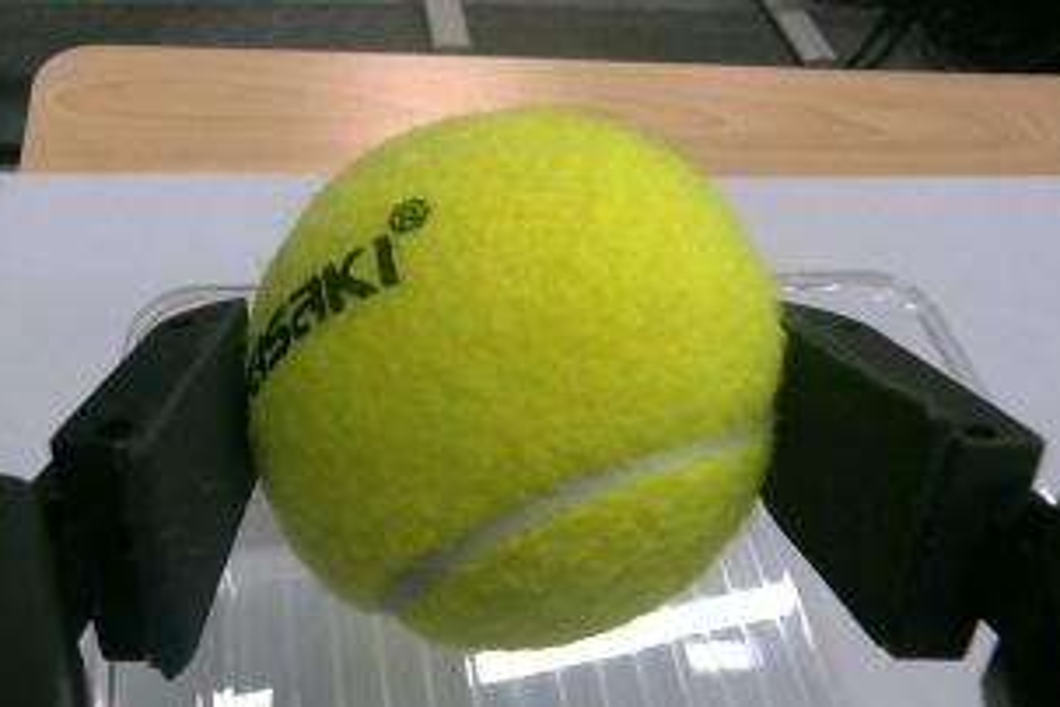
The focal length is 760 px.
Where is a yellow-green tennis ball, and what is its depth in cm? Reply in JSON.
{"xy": [519, 337], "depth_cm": 6.3}
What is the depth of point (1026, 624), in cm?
7.1
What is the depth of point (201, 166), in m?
0.28
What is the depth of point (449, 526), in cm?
6.7
